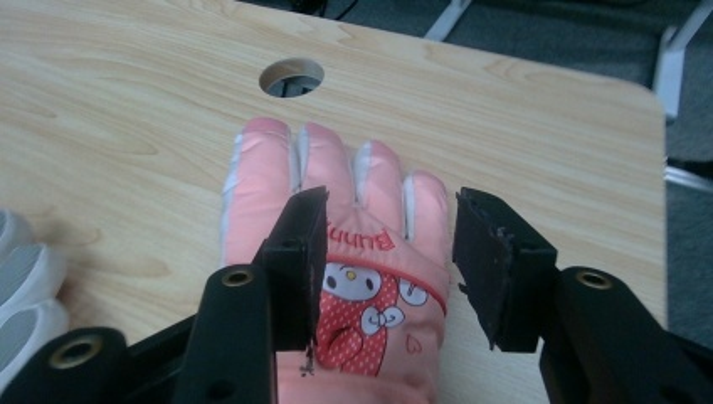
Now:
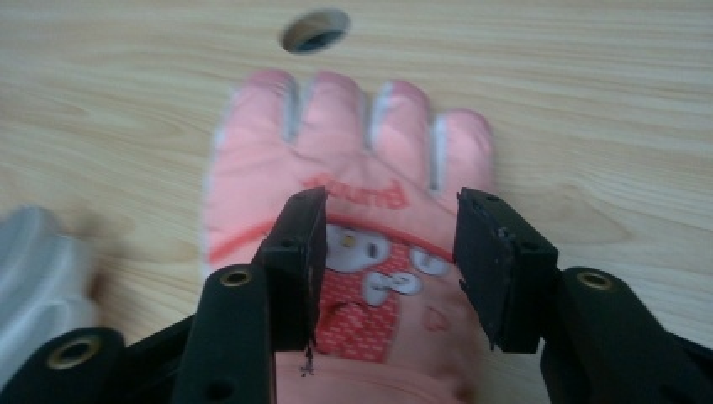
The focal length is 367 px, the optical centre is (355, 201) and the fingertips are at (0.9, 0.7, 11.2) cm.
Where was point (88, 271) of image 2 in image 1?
[59, 279]
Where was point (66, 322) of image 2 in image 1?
[39, 328]
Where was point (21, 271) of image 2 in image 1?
out of view
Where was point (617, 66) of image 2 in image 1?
[527, 156]
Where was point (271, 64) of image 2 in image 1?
[250, 102]
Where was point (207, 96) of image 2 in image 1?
[184, 121]
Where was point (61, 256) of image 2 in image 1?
[36, 263]
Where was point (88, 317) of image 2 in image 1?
[62, 324]
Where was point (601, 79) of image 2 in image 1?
[514, 165]
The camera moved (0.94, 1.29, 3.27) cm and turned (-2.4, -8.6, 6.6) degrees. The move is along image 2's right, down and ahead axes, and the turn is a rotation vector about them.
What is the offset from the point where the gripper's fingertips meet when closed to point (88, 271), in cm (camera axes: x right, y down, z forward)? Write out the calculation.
In image 1: (59, 279)
Lens distortion: small
Without the rotation = (59, 279) rotated by (2.4, 8.6, -6.6) degrees = (151, 283)
Disparity in x = 151 - 88 = 63 px
Pixels from centre = 151 - 355 = -204 px
Depth = (focal length × move right - pixels from centre × move ahead) / disparity = (367 × 0.94 - (-204) × 3.27) / 63 = (344.98 - (-667.08)) / 63 = 1012.06 / 63 = 16.1 cm
Right of the camera ≈ -11.9 cm
Down from the camera ≈ 3.1 cm
From the fingertips = (right, down, depth) - fingertips = (-11.9, 3.1, 16.1) - (0.9, 0.7, 11.2) = (-12.8, 2.4, 4.9) cm
Between the fingers? no
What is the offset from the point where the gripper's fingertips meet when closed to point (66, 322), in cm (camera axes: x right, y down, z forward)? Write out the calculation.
In image 1: (39, 328)
Lens distortion: small
Without the rotation = (39, 328) rotated by (2.4, 8.6, -6.6) degrees = (141, 327)
Disparity in x = 141 - 66 = 75 px
Pixels from centre = 141 - 355 = -214 px
Depth = (focal length × move right - pixels from centre × move ahead) / disparity = (367 × 0.94 - (-214) × 3.27) / 75 = (344.98 - (-699.78)) / 75 = 1044.76 / 75 = 13.9 cm
Right of the camera ≈ -11.1 cm
Down from the camera ≈ 4.6 cm
From the fingertips = (right, down, depth) - fingertips = (-11.1, 4.6, 13.9) - (0.9, 0.7, 11.2) = (-12.0, 3.9, 2.7) cm
Between the fingers? no
